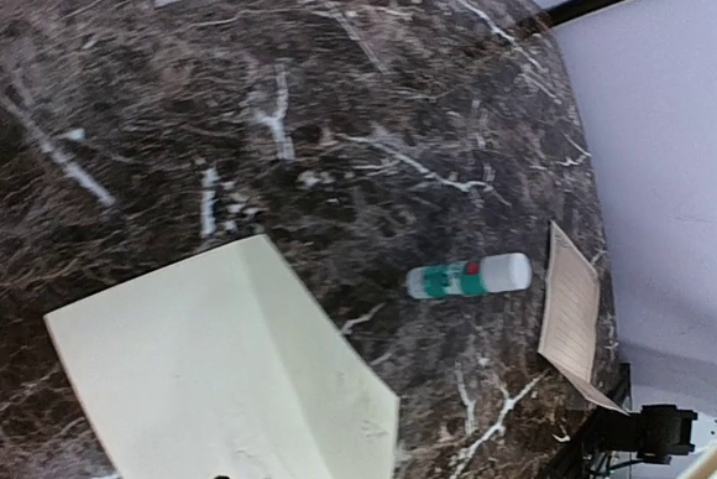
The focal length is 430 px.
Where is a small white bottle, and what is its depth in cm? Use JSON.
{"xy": [502, 271], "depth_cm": 25.6}
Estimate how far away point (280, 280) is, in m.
0.240
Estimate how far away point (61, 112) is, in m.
0.161
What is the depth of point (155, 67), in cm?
19.6
